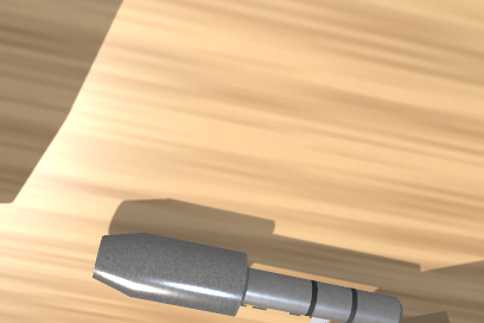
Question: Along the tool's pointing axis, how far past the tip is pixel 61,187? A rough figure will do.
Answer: 0.01 metres

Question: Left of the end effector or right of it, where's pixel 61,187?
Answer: left

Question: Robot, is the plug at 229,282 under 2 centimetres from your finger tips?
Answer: yes

